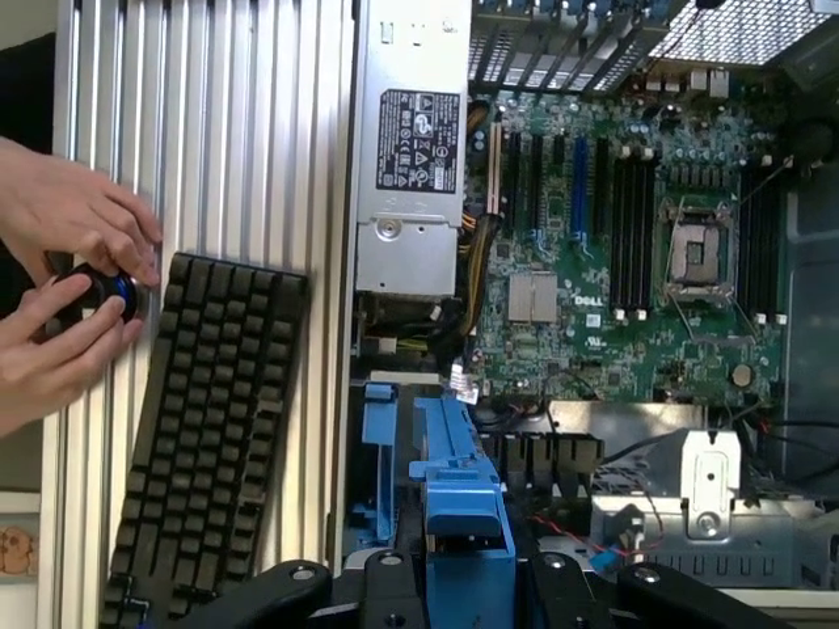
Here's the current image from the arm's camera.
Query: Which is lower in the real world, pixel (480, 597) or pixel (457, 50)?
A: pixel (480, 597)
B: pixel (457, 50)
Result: B
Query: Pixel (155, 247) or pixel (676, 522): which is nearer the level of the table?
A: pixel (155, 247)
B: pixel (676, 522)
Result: A
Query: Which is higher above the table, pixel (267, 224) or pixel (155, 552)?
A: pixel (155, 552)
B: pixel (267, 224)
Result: A
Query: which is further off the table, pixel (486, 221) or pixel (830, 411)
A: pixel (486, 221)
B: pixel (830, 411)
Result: A
